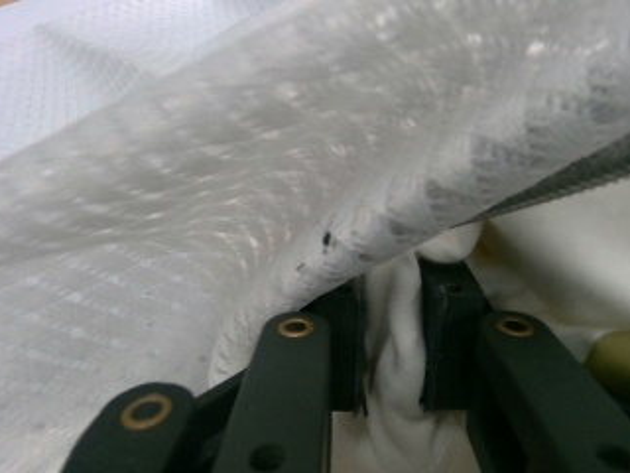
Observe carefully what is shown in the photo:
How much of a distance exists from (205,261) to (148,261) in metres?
0.019

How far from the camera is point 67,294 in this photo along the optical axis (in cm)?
12.9

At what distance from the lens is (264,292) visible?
8.9 centimetres

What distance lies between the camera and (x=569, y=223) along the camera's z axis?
8.0 centimetres

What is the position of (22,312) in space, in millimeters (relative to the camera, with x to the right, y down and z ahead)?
(-84, 22, 127)

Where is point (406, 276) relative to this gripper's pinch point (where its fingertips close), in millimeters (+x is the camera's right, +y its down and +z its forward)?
(3, 1, -28)

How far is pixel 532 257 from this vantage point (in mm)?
82

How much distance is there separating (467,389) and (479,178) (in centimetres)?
3.9

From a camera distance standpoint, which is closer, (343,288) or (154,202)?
(343,288)

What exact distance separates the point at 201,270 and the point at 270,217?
2.8 centimetres

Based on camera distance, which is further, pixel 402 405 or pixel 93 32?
pixel 93 32

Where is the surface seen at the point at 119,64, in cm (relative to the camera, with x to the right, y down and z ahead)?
(-10.1, -8.9, 22.6)

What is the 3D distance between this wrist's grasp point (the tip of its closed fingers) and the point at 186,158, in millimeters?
58

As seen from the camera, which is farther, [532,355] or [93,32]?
[93,32]

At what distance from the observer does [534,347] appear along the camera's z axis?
6.3 centimetres

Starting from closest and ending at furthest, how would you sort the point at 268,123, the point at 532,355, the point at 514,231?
the point at 532,355 → the point at 514,231 → the point at 268,123

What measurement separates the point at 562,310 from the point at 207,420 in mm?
67

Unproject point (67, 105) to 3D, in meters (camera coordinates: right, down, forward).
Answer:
(-0.117, -0.062, 0.207)

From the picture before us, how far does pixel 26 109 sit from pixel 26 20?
92 mm

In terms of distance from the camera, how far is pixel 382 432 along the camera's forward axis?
8.2 cm

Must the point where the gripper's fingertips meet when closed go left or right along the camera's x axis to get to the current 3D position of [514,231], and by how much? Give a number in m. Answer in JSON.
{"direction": "right", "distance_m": 0.024}

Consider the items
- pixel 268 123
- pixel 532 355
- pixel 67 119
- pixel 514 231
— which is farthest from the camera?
pixel 67 119

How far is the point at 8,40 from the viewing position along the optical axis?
24.6 cm

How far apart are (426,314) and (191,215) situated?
7.4 centimetres

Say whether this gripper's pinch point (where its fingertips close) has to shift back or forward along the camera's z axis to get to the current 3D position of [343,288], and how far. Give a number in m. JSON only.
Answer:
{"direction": "back", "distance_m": 0.032}

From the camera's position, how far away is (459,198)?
62 millimetres

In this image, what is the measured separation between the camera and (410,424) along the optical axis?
0.263 ft
